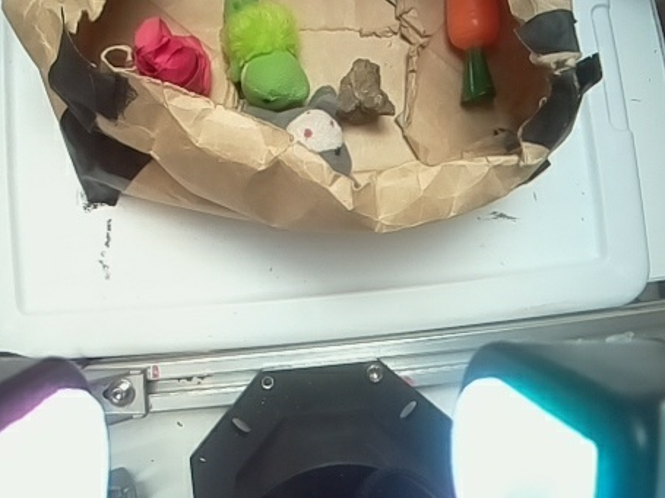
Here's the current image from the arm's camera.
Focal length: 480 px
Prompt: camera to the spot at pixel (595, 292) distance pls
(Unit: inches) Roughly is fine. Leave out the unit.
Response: 12

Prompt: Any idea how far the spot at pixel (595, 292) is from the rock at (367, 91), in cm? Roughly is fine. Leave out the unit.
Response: 18

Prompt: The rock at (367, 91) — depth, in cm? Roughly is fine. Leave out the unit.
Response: 27

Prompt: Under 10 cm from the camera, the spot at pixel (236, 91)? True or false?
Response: false

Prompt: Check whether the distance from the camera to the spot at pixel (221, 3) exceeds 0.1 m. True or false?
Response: true

